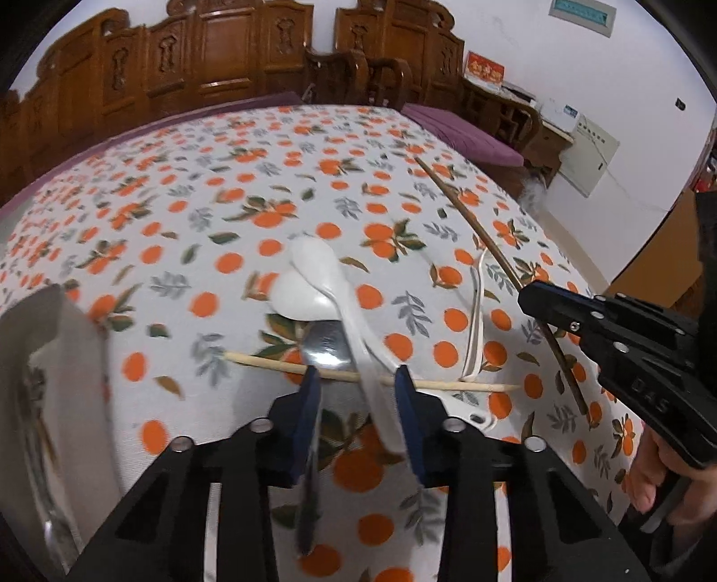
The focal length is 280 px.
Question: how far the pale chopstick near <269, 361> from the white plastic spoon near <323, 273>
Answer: 61 mm.

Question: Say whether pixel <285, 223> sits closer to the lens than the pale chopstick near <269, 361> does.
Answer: No.

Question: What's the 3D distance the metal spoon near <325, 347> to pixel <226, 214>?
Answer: 162 mm.

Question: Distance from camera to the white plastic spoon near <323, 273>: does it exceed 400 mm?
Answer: No.

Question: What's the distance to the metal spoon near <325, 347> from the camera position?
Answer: 157 mm.

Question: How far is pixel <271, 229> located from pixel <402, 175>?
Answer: 187 mm.

